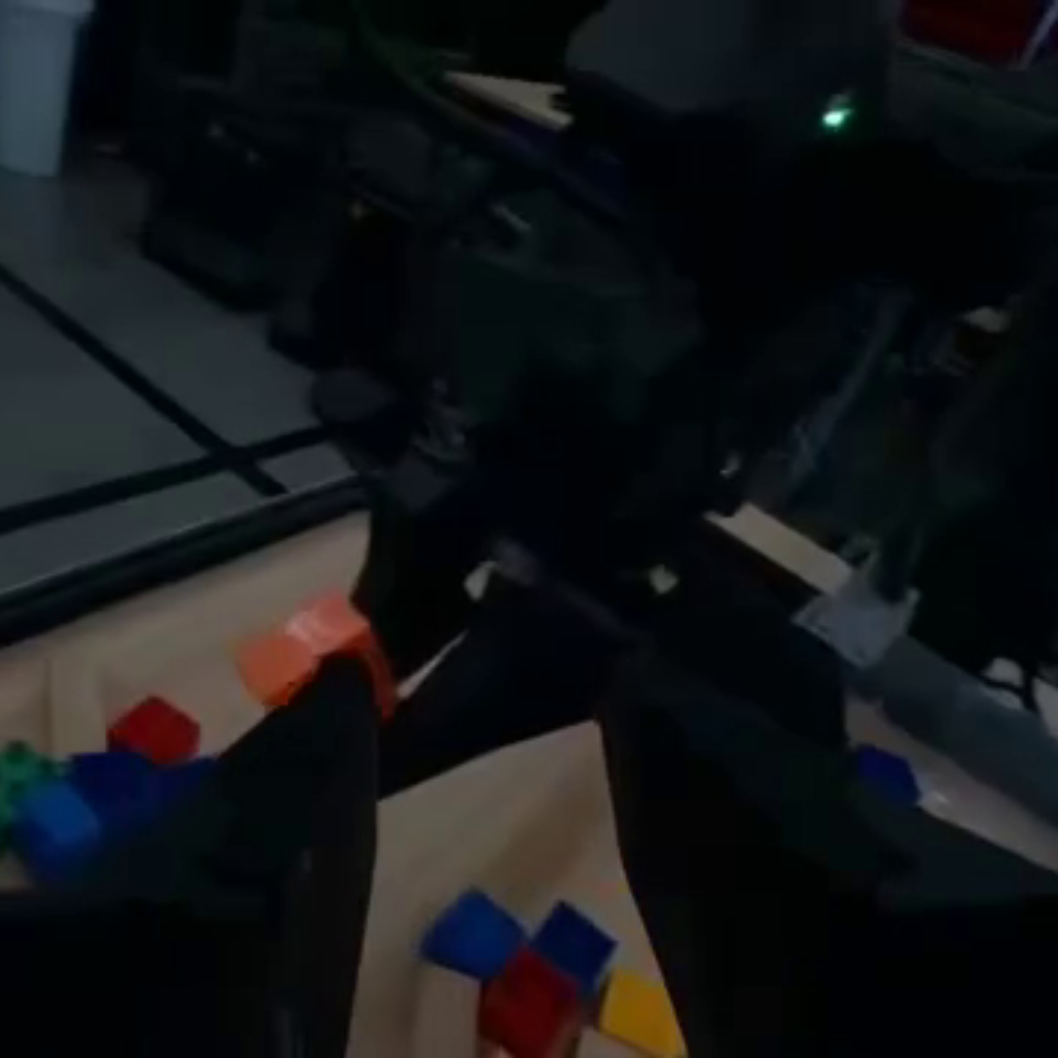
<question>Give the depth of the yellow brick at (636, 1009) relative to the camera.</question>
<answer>roughly 0.403 m</answer>
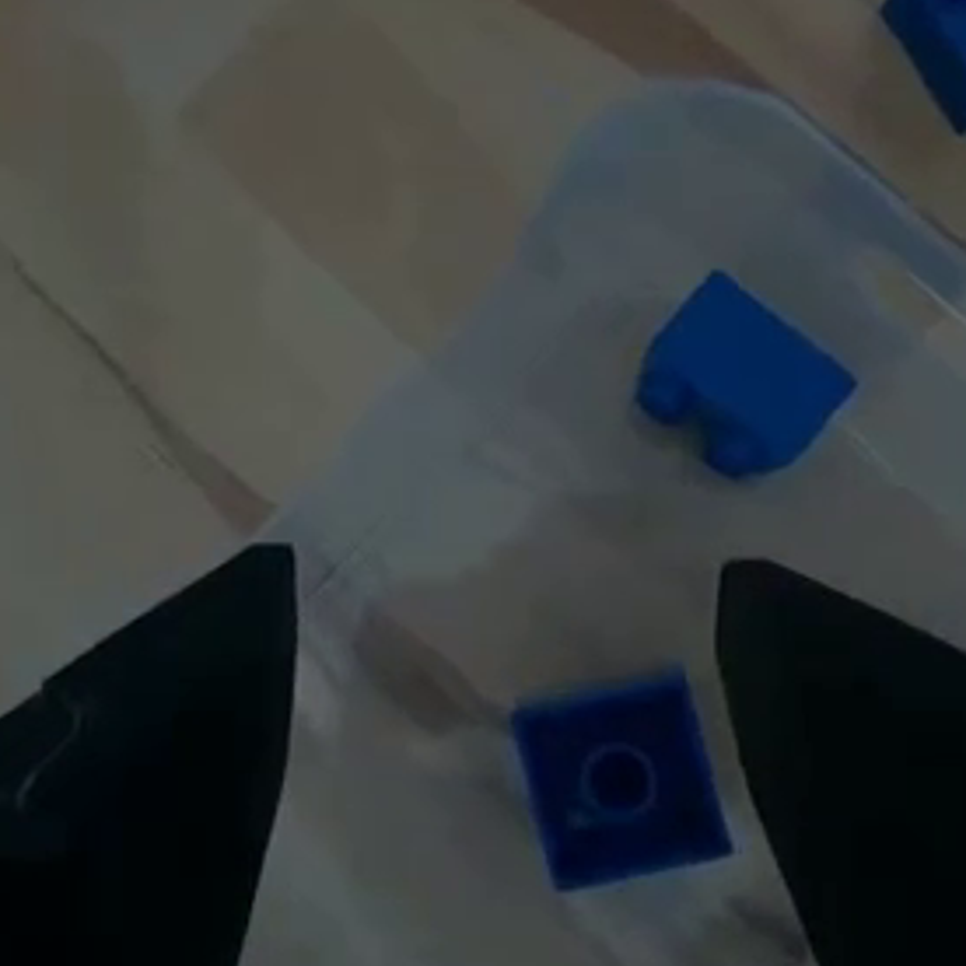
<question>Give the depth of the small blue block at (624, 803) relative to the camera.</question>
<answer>roughly 0.202 m</answer>
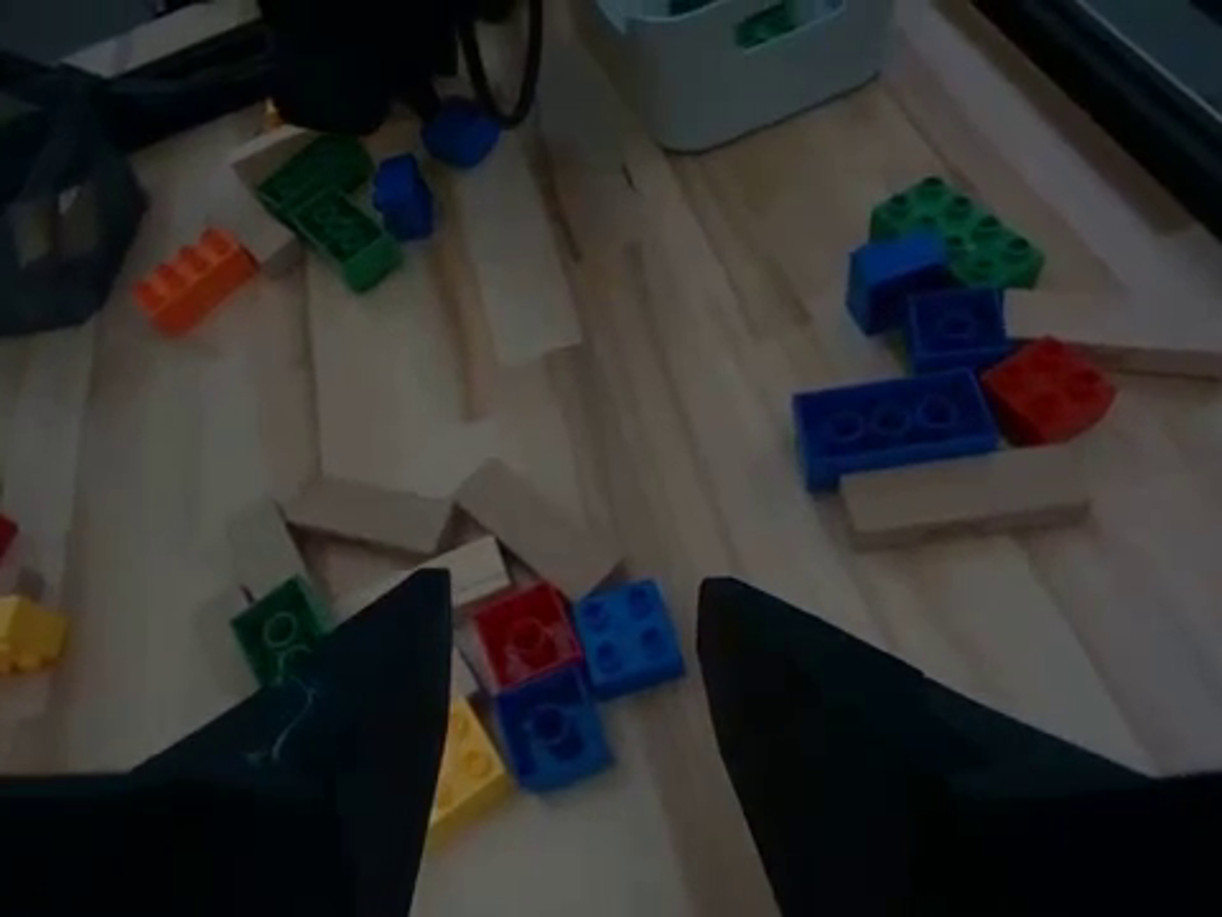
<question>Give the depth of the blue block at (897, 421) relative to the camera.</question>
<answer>roughly 0.301 m</answer>
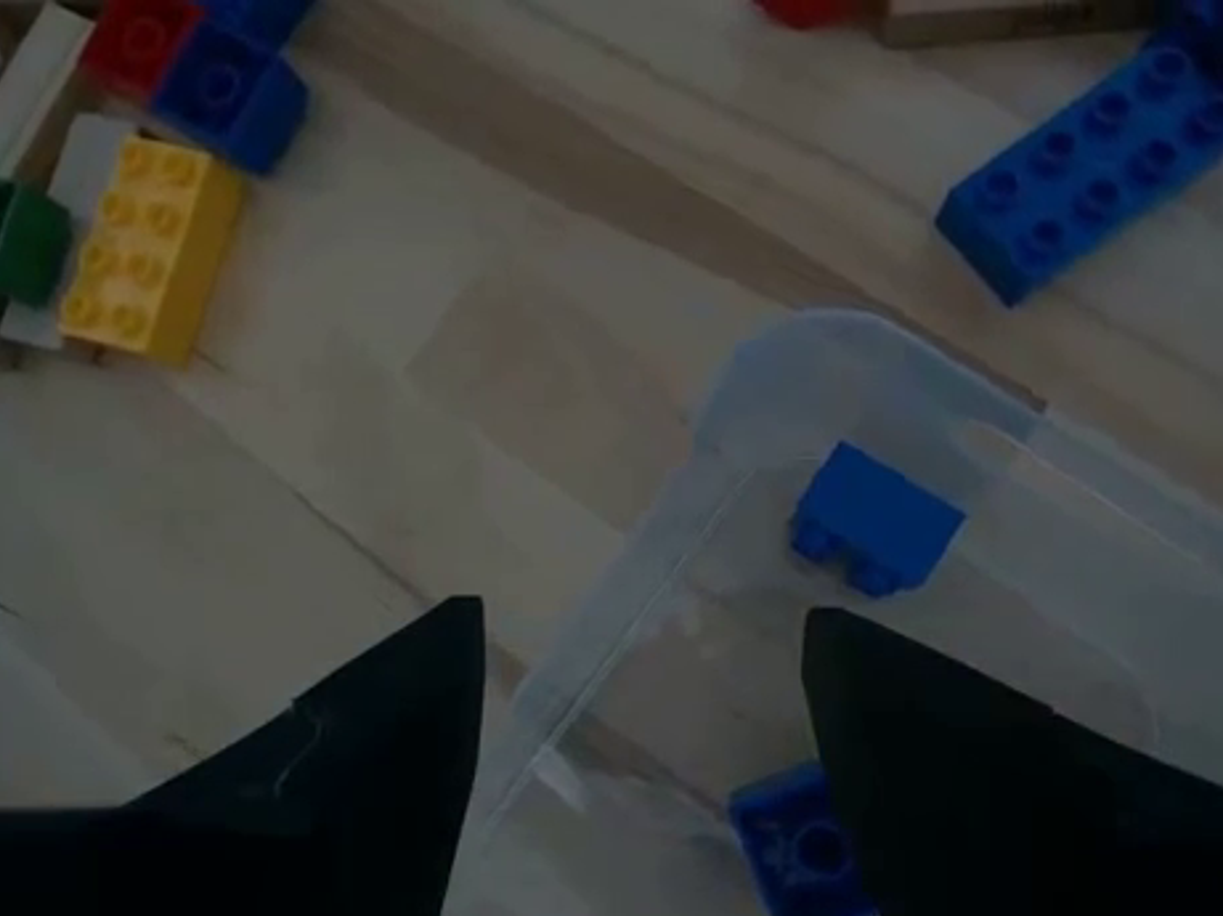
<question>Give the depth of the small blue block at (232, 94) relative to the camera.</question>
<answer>roughly 0.254 m</answer>
